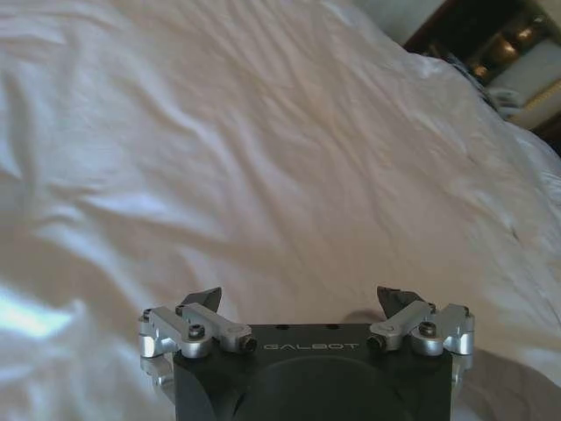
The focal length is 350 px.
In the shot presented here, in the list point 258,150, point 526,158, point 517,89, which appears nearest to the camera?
point 258,150

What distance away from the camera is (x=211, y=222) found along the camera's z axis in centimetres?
33.2

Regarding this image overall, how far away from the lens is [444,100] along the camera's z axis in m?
1.296

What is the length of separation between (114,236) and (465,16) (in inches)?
145.67

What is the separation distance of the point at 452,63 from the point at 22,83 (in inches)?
89.09

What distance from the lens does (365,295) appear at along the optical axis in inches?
16.61

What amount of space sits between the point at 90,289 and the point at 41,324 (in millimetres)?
34

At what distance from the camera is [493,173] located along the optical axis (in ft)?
3.310

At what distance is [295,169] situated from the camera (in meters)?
0.454

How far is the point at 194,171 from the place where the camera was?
0.349 meters

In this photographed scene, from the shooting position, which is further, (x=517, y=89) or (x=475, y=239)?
(x=517, y=89)

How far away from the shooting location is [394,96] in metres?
0.933

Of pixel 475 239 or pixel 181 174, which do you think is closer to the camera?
pixel 181 174

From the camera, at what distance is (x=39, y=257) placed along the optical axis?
231 millimetres

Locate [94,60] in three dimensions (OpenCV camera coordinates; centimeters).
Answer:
(-19.3, -15.9, 35.0)

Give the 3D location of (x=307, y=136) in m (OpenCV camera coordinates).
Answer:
(0.037, -0.117, 0.512)

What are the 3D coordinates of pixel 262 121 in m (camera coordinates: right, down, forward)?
(-0.027, -0.125, 0.463)

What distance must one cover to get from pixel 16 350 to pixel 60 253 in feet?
0.220

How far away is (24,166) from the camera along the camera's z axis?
0.869ft

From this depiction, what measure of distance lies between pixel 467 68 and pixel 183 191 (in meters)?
2.484

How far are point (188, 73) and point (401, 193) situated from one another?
40.2 centimetres

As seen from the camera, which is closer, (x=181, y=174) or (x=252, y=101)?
(x=181, y=174)

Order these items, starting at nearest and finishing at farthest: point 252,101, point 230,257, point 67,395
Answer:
point 67,395, point 230,257, point 252,101
